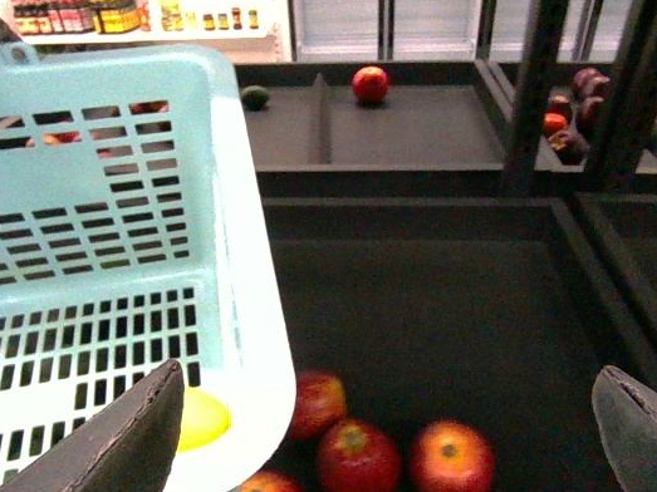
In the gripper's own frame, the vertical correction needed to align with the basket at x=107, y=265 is 5.6 inches down.
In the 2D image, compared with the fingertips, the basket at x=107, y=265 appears higher.
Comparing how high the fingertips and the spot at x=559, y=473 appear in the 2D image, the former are higher.
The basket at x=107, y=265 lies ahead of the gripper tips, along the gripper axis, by 11.7 inches.
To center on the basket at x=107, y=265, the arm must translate left.
